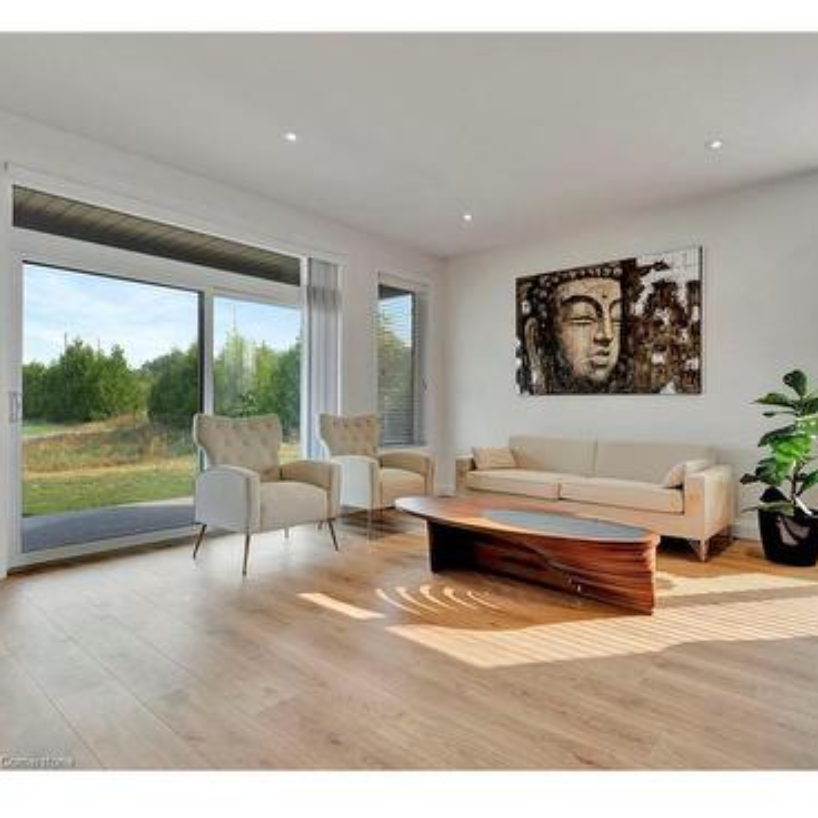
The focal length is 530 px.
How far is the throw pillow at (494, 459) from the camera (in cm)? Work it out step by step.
Opposite edges: (472, 459), (515, 457)
Physical size: about 38.6 cm
Size in the image = sqrt((515 - 472)^2 + (459 - 457)^2) = 43 px
Depth = focal length * physical size / size in the image = 530 * 38.6 / 43 = 475.8 cm
